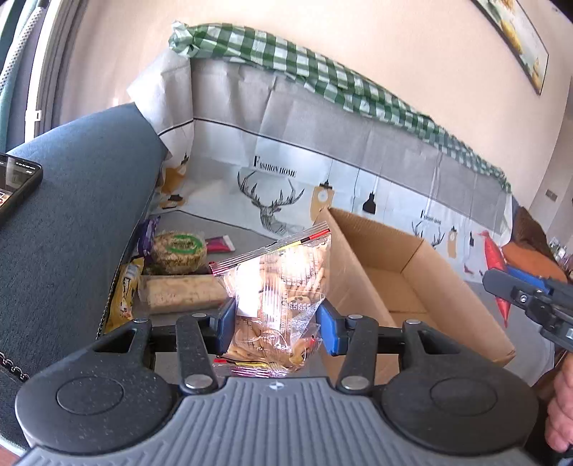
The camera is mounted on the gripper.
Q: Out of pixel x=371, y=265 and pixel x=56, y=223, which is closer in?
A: Pixel x=56, y=223.
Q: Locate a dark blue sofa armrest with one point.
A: x=72, y=222
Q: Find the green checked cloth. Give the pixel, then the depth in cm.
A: x=322, y=75, 60.0cm
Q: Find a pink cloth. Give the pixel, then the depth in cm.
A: No pink cloth in view.
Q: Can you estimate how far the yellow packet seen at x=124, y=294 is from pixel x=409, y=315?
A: 47.7cm.
